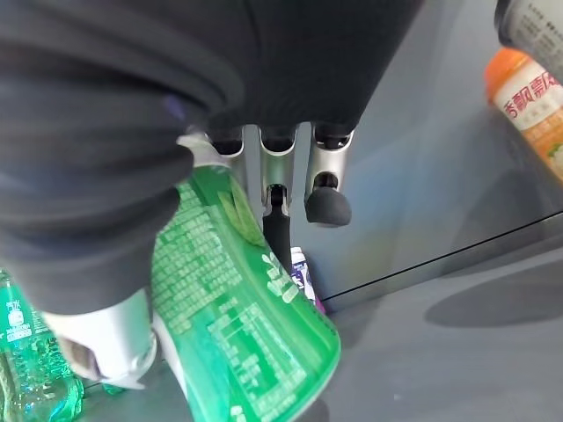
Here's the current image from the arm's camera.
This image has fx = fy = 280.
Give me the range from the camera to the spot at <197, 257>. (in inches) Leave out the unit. 3.6
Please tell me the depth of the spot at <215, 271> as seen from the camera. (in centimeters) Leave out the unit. 9.1
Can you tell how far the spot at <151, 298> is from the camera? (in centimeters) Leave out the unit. 8.8
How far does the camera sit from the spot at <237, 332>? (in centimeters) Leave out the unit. 8.7
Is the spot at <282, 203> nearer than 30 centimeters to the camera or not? Yes.
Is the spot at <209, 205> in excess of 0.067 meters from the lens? Yes.
